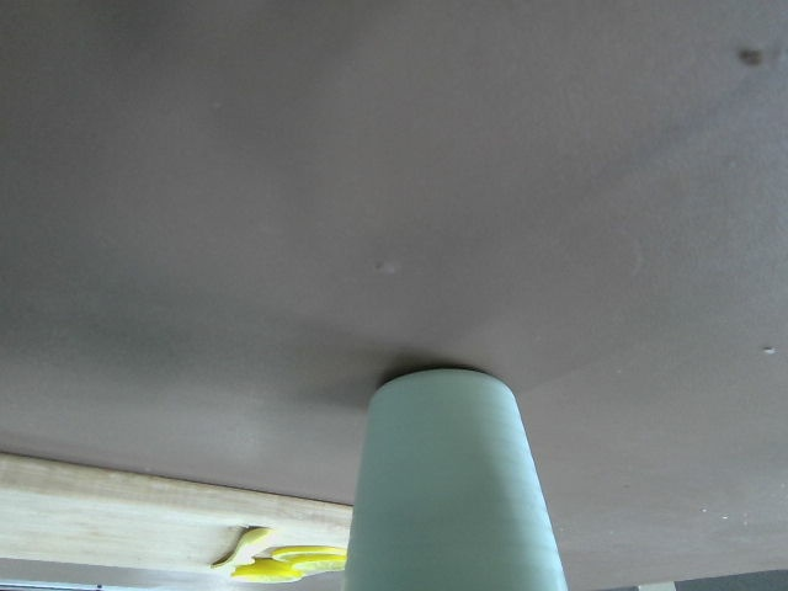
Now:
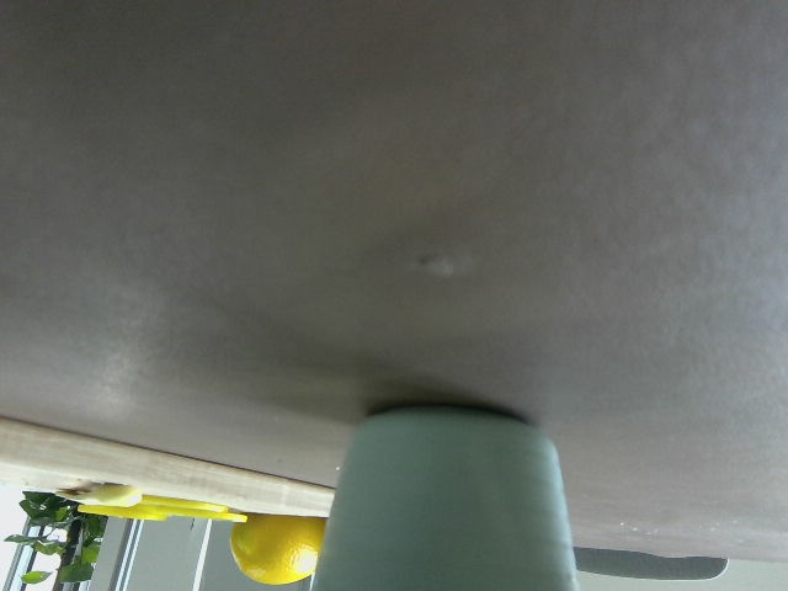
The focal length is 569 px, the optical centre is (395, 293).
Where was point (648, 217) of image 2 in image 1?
[454, 220]
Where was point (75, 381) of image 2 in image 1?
[222, 416]
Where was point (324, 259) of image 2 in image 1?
[334, 278]
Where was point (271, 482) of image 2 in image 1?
hidden
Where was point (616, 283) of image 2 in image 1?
[471, 256]
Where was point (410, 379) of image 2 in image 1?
[417, 356]
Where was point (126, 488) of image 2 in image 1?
[265, 529]
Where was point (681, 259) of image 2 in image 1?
[486, 235]
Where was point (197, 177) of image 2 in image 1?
[269, 250]
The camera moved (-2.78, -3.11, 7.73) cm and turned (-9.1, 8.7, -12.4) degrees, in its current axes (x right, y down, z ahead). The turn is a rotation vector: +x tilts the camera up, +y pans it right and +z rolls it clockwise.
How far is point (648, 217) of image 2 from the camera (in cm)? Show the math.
Match in image 1: (454, 220)
Lens distortion: small
With the camera's turn undone = (454, 220) rotated by (9.1, -8.7, 12.4) degrees = (393, 132)
Disparity in x = 393 − 648 = -255 px
Pixels from centre = 393 − 395 = -2 px
Depth = (focal length × move right − pixels from centre × move ahead) ÷ disparity = (569 × (-2.78) − (-2) × 7.73) ÷ (-255) = (-1581.82 − (-15.46)) ÷ (-255) = -1566.36 ÷ (-255) = 6.1 cm
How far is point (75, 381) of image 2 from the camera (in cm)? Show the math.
Match in image 1: (222, 416)
Lens distortion: small
With the camera's turn undone = (222, 416) rotated by (9.1, -8.7, 12.4) degrees = (112, 278)
Disparity in y = 278 − 381 = -103 px
Pixels from centre = 278 − 293 = -15 px
Depth = (focal length × move down − pixels from centre × move ahead) ÷ disparity = (569 × (-3.11) − (-15) × 7.73) ÷ (-103) = (-1769.59 − (-115.95)) ÷ (-103) = -1653.64 ÷ (-103) = 16.1 cm
